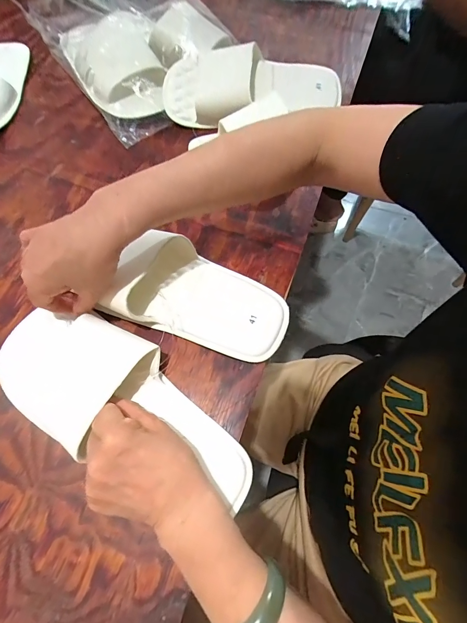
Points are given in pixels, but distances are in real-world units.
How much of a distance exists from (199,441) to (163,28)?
1.821 ft

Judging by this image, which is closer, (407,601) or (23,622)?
(407,601)

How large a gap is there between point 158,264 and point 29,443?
216 millimetres

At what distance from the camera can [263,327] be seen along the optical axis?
1.105ft

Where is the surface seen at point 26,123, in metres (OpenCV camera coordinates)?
(-0.311, -0.281, 0.484)

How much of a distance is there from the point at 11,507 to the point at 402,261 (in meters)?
1.242

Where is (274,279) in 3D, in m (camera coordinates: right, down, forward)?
(0.047, -0.036, 0.372)

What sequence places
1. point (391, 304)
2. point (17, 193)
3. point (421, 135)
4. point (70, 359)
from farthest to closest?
point (391, 304), point (17, 193), point (70, 359), point (421, 135)

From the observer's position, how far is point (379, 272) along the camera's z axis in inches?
45.46

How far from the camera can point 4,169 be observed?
0.445m

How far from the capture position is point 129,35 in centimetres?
47.5

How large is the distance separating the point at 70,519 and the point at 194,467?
0.425ft

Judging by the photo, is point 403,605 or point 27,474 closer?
point 403,605

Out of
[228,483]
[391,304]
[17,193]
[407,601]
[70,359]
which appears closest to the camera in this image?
[407,601]

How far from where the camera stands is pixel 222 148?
0.267 m

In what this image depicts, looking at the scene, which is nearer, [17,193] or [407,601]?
[407,601]

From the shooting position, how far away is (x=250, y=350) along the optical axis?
33.0 cm

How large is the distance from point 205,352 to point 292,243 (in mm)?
171

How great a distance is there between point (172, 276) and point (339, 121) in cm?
21.9

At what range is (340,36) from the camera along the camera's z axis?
567mm

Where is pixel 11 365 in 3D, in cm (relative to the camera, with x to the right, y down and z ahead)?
(-21.5, 5.2, 31.2)

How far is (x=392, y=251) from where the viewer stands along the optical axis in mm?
1177

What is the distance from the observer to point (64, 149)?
45.9 cm
